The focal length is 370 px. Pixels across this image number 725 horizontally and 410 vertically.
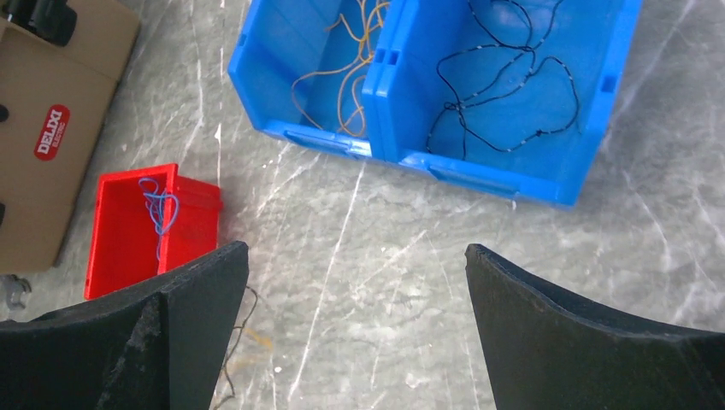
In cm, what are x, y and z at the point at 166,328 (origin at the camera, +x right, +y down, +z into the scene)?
(-4.9, 3.0, 9.0)

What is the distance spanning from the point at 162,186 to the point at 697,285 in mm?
512

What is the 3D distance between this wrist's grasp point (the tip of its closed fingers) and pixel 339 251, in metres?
0.241

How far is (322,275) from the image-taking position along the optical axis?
0.390 m

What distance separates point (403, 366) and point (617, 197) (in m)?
0.238

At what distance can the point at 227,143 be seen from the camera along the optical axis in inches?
18.46

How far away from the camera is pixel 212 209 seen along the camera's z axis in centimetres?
43.9

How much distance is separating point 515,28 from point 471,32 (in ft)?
0.134

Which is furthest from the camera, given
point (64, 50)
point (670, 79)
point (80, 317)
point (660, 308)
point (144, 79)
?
point (144, 79)

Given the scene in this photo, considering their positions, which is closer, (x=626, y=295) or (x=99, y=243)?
(x=626, y=295)

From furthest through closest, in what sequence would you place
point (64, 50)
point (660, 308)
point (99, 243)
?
1. point (64, 50)
2. point (99, 243)
3. point (660, 308)

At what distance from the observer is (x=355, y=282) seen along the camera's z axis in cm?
37.5

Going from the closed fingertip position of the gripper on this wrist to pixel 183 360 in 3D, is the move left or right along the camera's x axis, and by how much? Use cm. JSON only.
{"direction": "left", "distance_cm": 4.4}

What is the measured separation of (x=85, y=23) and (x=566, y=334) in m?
0.652

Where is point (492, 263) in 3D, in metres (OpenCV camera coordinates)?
(0.039, 0.019, 0.117)

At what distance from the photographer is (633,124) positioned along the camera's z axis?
309 mm

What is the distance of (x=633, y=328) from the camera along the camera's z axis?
0.209 ft

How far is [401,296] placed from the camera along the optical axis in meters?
0.356

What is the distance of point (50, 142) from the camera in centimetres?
49.8

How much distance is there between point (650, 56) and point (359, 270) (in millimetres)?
322

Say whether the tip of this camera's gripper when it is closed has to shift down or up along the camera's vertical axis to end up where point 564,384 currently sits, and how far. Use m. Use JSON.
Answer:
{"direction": "down", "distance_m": 0.017}

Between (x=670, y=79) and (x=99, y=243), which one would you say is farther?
(x=99, y=243)

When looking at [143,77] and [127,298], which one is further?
[143,77]

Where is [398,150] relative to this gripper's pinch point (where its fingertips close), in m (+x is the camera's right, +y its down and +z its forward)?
(0.031, -0.063, 0.165)

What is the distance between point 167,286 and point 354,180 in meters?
0.307

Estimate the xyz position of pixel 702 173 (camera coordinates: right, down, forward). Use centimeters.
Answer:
(26.0, -2.3, 28.6)

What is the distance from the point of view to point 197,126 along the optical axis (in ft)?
1.619
